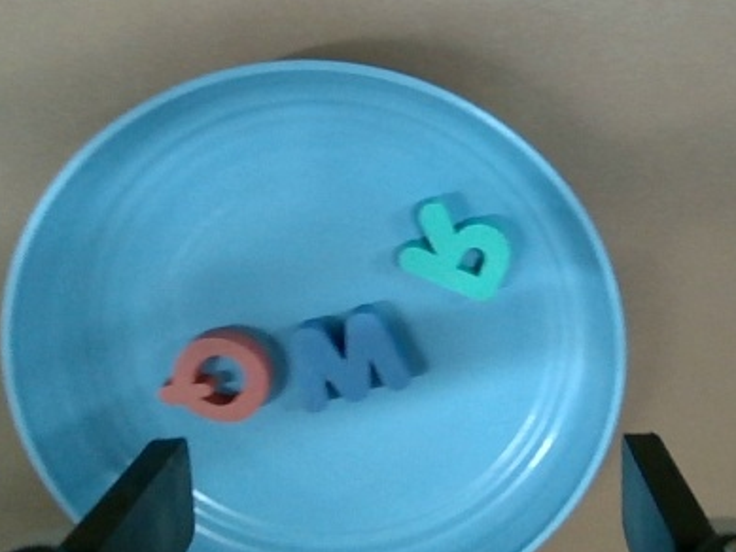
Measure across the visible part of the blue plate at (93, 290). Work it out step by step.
Physical span ≈ 19.6 cm
Edges: (70, 161), (560, 522)
Span in pixels = √((560 − 70)² + (522 − 161)²) = 609 px
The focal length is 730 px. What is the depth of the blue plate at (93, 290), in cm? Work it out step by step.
Depth = focal length × physical span / span in pixels = 730 × 19.6 / 609 = 23.5 cm
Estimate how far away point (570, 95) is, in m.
0.245
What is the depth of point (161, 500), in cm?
13.4
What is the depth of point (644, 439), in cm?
14.2
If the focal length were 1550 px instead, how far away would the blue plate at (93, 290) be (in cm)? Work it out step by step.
Depth = focal length × physical span / span in pixels = 1550 × 19.6 / 609 = 49.9 cm
